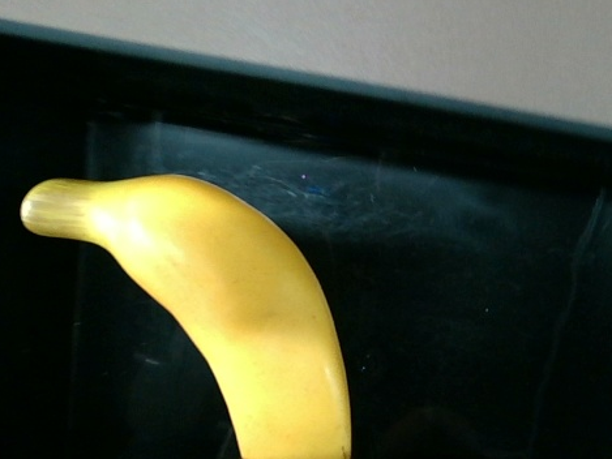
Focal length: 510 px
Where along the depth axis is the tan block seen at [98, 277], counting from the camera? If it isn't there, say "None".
None
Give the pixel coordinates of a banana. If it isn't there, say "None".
[251, 335]
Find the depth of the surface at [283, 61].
9.5 inches
